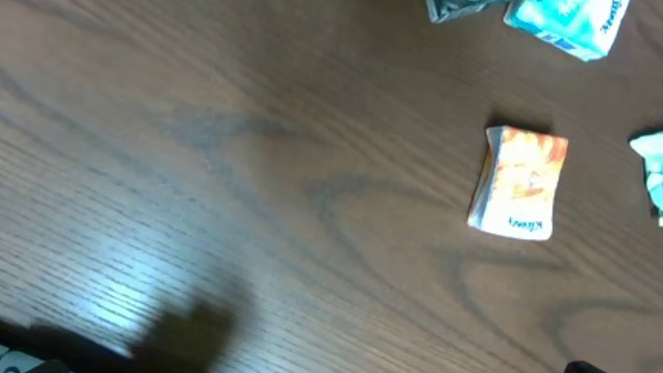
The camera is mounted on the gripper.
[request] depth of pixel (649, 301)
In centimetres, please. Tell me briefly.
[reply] Its depth is about 40.7 centimetres.
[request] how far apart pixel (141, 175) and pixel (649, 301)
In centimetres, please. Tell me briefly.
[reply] About 40.4 centimetres, straight-line.
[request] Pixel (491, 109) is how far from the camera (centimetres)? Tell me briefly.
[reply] Close to 37.5 centimetres.
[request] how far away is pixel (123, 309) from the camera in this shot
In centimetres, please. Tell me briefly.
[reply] Its depth is about 32.1 centimetres.
